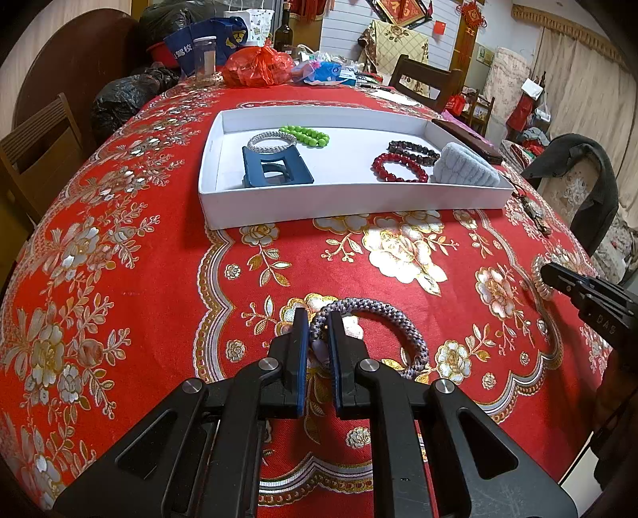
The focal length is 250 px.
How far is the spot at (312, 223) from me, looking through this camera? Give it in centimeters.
18.3
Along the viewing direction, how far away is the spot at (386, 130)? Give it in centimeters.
34.5
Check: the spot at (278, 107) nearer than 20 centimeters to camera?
no
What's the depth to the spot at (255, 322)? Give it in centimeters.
12.9
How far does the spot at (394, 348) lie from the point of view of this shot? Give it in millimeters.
126
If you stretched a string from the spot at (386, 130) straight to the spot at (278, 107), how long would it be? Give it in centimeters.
17.4
